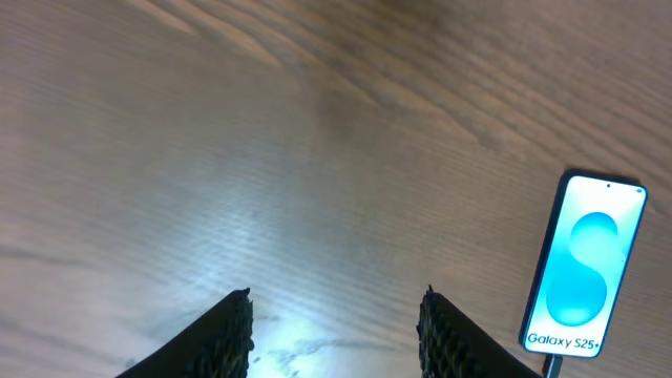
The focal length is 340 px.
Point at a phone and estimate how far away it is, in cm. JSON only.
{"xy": [601, 200], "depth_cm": 27.7}
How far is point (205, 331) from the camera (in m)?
0.070
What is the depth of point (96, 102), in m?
0.233
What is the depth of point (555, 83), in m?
0.267
